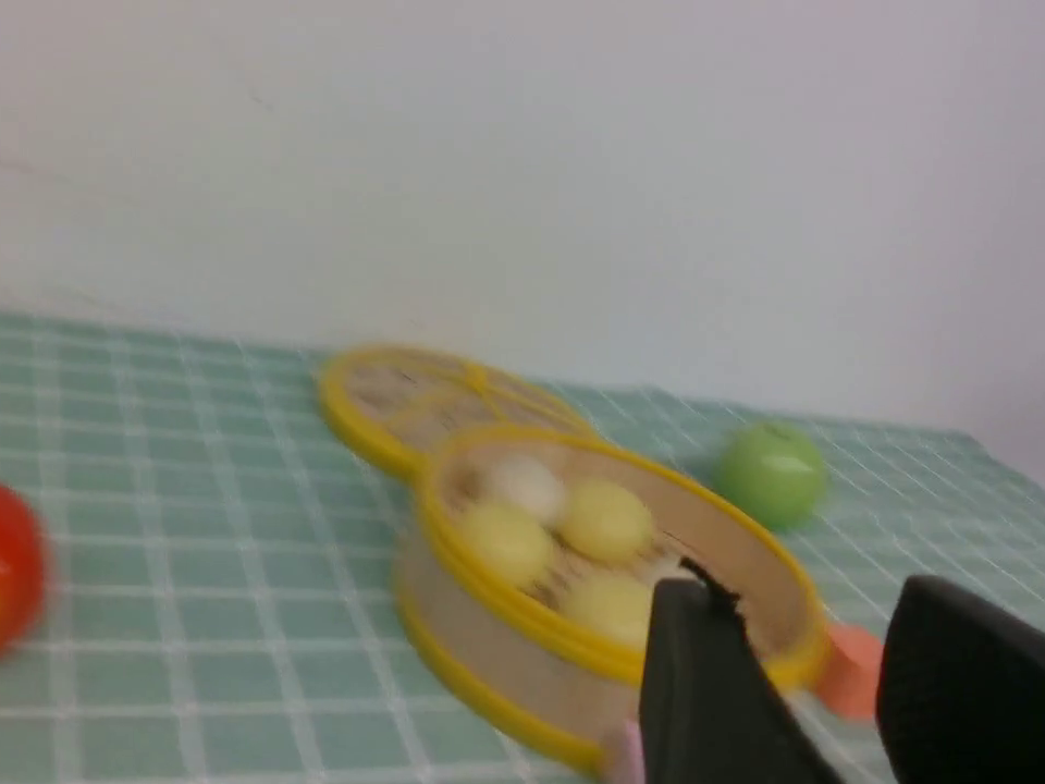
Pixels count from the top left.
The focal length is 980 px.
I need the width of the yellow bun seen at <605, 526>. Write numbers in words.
two inches
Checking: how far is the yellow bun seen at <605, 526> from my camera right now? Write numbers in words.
twenty-three inches
